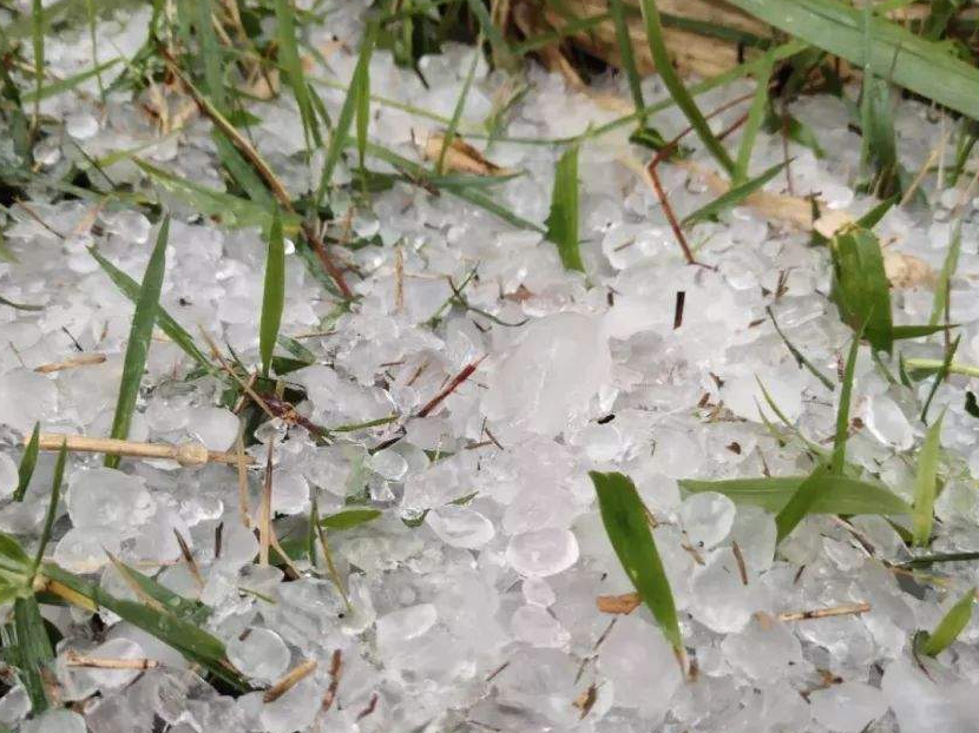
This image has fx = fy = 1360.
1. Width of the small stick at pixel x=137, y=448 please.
Approx. 0.3 cm
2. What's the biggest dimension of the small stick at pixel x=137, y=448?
Approx. 5.4 cm
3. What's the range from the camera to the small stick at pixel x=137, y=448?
Approx. 32.3 cm
